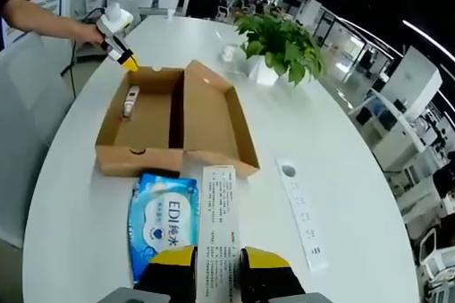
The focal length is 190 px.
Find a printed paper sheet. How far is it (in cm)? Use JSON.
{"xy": [220, 223], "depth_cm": 11.6}
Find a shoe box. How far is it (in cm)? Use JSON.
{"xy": [149, 121], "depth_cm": 43.8}
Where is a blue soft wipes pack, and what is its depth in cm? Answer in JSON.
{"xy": [162, 231], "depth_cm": 26.4}
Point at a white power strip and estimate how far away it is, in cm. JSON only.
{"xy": [301, 214], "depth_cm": 39.0}
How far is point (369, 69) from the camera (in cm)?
393.3
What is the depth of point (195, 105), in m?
0.400
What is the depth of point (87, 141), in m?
0.355
